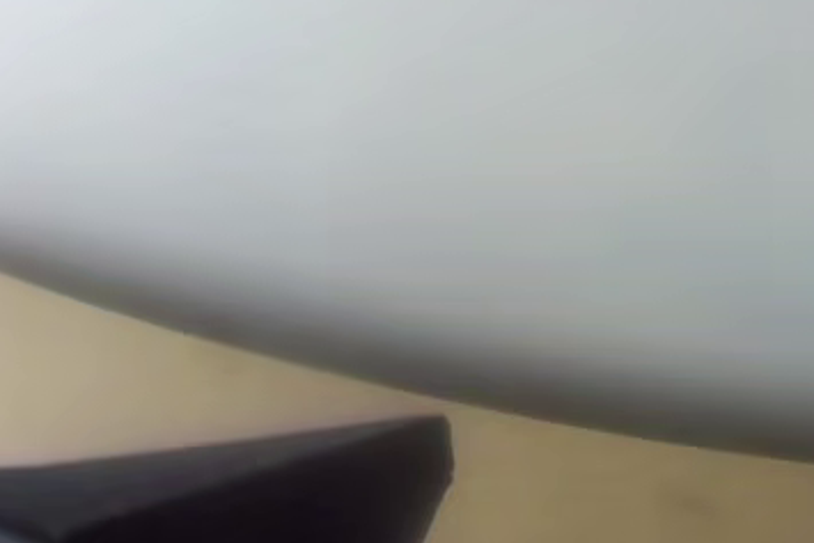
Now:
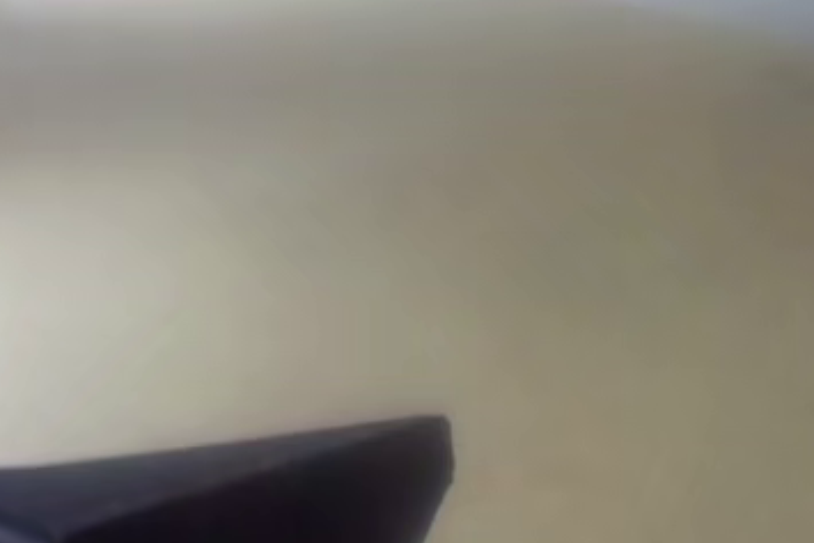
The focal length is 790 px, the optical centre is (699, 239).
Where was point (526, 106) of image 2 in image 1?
out of view
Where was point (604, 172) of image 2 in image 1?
out of view
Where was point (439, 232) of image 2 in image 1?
out of view
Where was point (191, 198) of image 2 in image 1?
out of view
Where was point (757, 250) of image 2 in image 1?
out of view
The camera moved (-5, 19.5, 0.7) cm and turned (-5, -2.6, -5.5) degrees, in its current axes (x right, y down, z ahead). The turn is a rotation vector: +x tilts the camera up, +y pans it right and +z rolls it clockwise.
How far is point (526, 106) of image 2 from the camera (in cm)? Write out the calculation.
Same point in image 1: out of view, so can't triangulate
Depth ≈ 35.9 cm
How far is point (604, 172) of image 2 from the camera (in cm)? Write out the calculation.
Same point in image 1: out of view, so can't triangulate
Depth ≈ 33.4 cm
